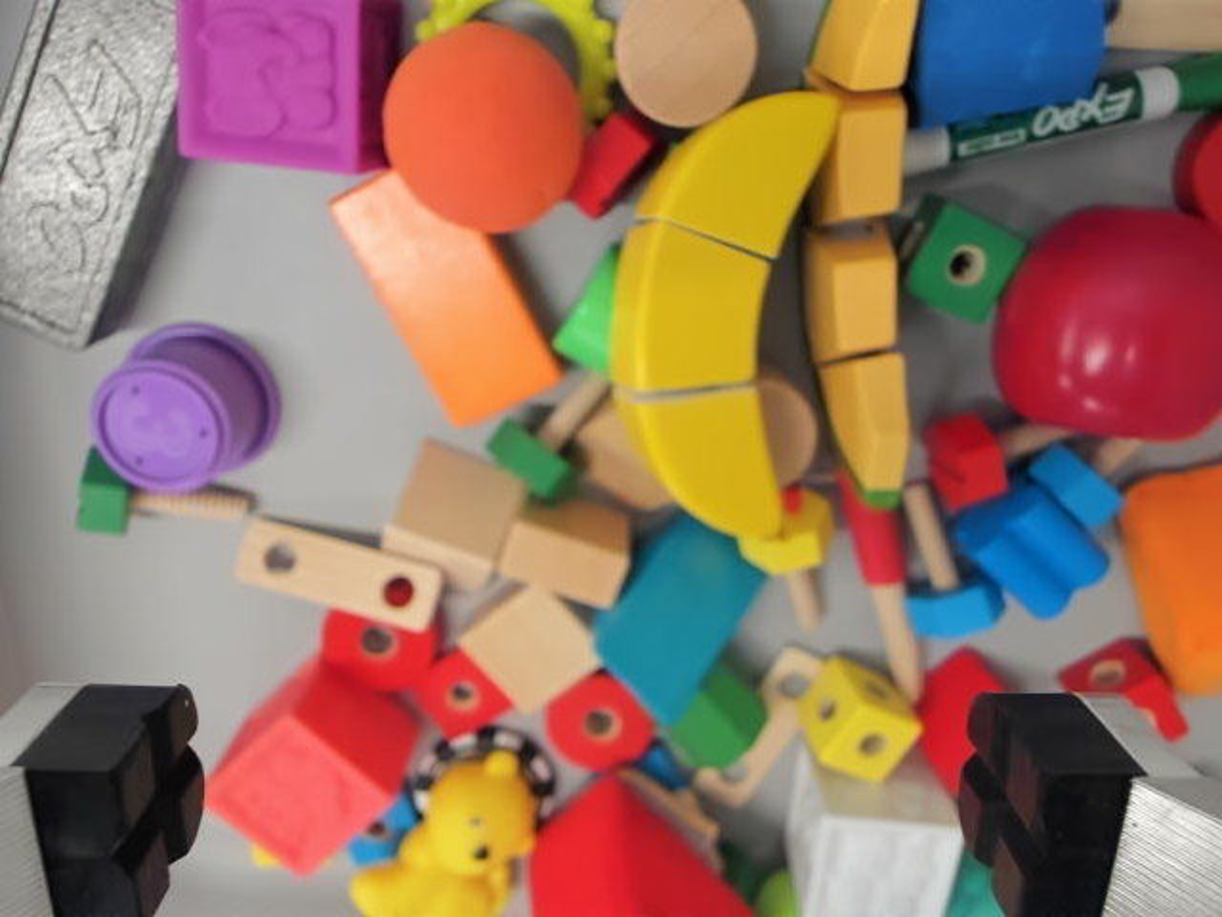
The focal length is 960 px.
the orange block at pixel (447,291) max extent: 90 millimetres
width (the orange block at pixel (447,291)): 45 millimetres
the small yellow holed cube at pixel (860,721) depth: 380 millimetres
